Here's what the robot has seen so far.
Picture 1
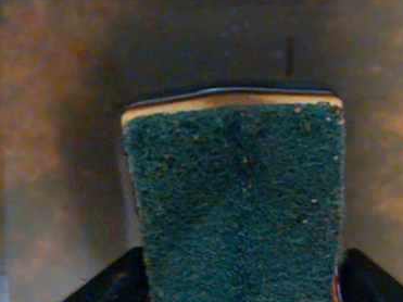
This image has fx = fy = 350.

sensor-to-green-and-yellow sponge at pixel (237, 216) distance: 3in.
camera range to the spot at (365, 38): 4in.
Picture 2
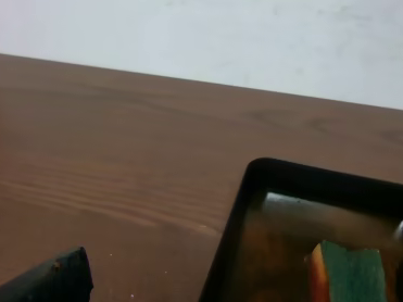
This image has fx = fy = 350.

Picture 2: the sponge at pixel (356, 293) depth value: 9in.
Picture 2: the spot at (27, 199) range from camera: 14in.
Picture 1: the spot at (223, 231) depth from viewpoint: 3in.
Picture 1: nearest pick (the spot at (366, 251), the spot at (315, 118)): The spot at (315, 118).
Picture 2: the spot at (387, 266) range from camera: 11in.
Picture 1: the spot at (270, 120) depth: 3in.
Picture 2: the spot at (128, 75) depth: 25in.
